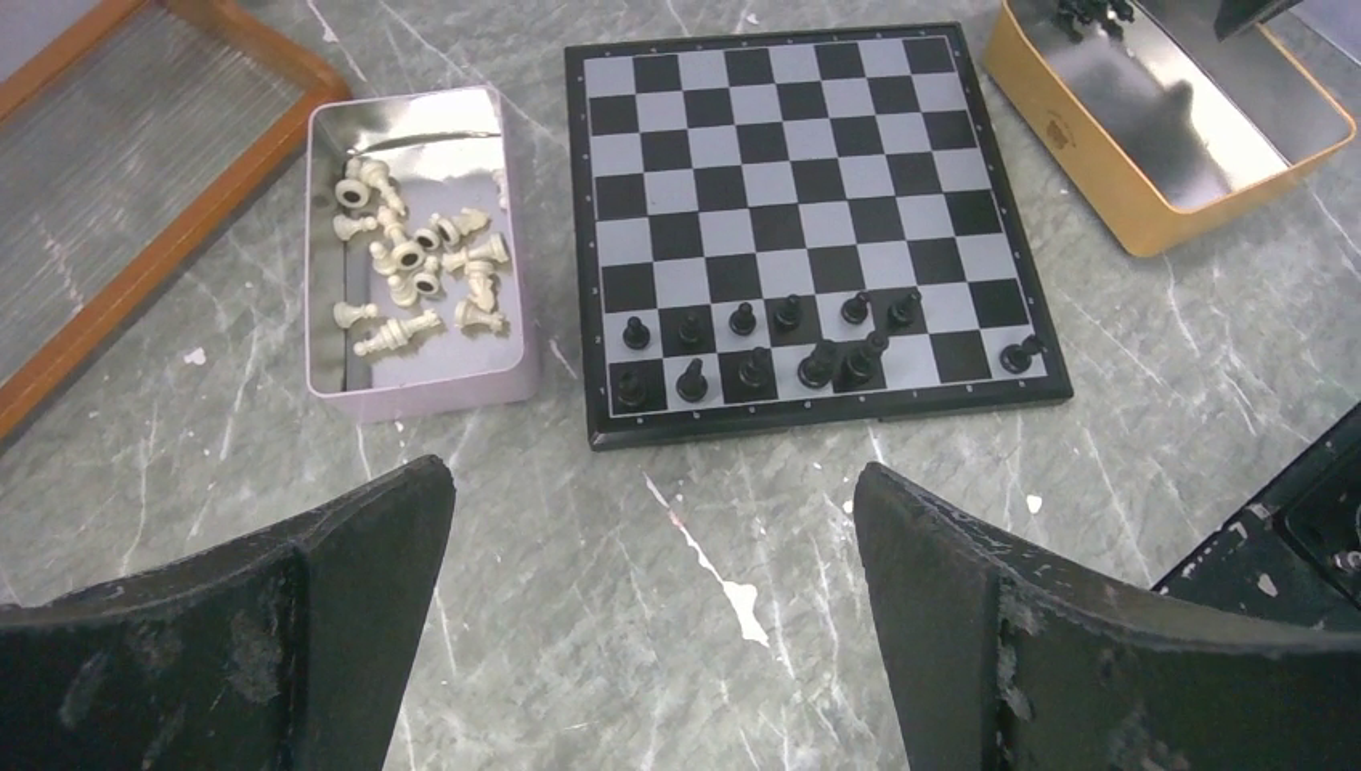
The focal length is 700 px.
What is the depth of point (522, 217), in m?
0.44
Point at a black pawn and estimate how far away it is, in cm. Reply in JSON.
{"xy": [692, 384], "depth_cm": 38.6}
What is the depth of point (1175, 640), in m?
0.06
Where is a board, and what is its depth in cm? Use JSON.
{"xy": [792, 175], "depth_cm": 44.3}
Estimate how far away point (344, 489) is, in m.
0.39
